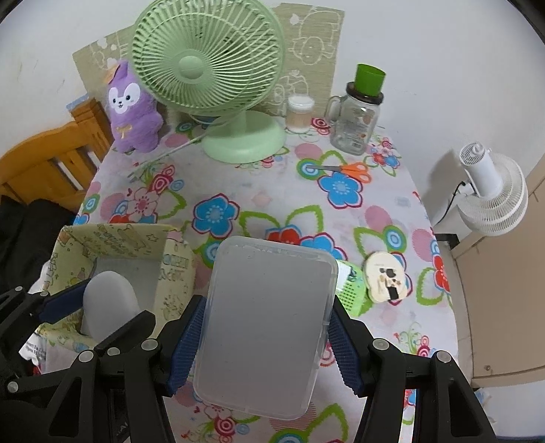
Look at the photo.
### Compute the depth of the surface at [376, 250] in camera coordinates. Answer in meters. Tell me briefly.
Measured from the camera, the surface at [376, 250] is 0.330 m away.

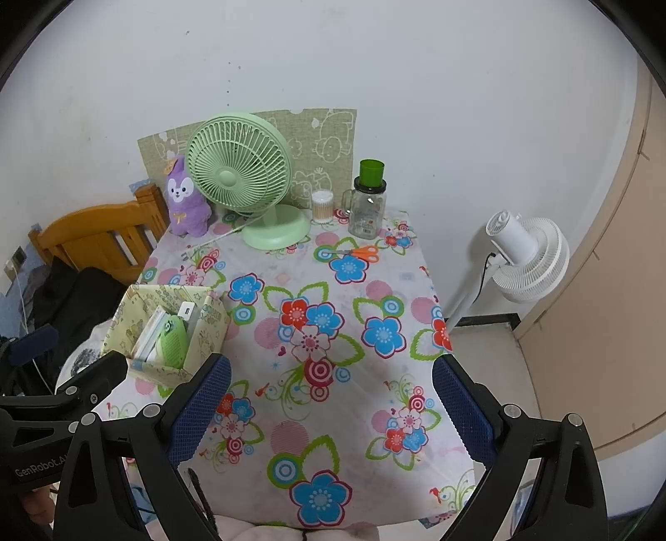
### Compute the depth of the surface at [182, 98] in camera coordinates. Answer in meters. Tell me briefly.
Measured from the camera, the surface at [182, 98] is 0.427 m away.

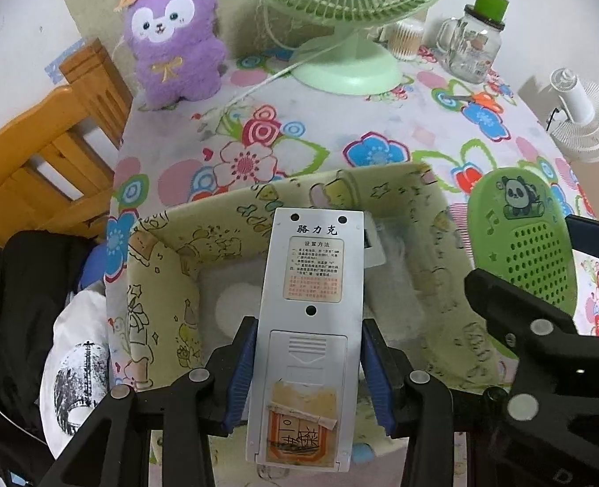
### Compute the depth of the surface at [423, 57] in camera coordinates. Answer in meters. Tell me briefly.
Measured from the camera, the surface at [423, 57] is 0.382 m away.

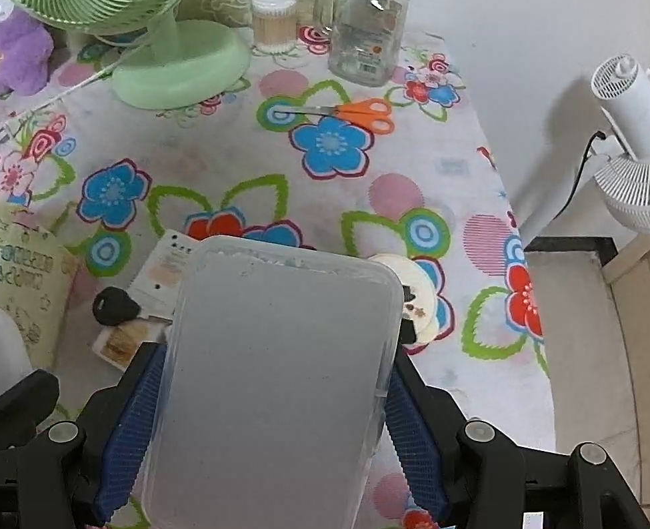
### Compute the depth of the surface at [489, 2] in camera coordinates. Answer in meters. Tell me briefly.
Measured from the camera, the surface at [489, 2] is 0.479 m away.

